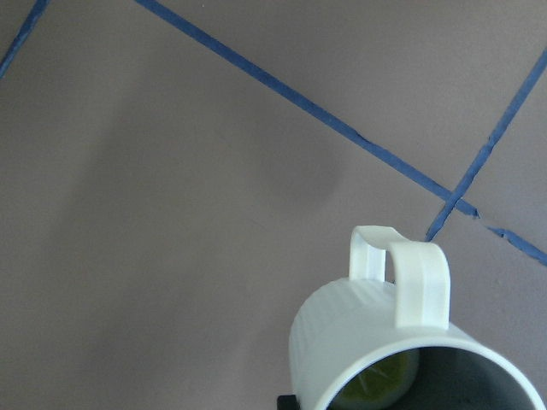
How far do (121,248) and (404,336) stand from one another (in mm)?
291

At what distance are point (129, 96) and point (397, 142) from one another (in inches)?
9.44

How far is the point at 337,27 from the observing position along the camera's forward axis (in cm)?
34.7

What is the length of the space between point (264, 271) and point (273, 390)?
0.378 feet

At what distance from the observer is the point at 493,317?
1.229ft

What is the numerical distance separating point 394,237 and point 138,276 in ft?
0.850

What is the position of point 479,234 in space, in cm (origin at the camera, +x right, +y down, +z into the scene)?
(18.9, 2.5, 36.7)

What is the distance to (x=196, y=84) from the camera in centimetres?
34.8

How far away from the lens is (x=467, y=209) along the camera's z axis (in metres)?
0.365

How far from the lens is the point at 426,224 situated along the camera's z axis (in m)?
0.365

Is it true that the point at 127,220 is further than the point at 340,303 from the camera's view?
Yes

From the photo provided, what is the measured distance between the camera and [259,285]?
1.198 ft

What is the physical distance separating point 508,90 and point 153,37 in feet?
1.044

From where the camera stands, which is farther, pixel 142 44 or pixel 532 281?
pixel 532 281

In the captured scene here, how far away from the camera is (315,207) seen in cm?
36.0

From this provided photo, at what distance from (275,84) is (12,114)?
0.760 ft

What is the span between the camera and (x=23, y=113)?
346 mm

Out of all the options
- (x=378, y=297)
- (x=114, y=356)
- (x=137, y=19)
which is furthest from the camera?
(x=114, y=356)

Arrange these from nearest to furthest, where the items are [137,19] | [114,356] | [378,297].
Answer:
[378,297]
[137,19]
[114,356]

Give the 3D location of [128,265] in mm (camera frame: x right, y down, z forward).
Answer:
(-131, 52, 360)

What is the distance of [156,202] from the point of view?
0.356 meters

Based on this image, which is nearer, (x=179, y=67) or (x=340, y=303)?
(x=340, y=303)

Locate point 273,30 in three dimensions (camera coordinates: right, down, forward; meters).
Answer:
(0.000, -0.154, 0.345)
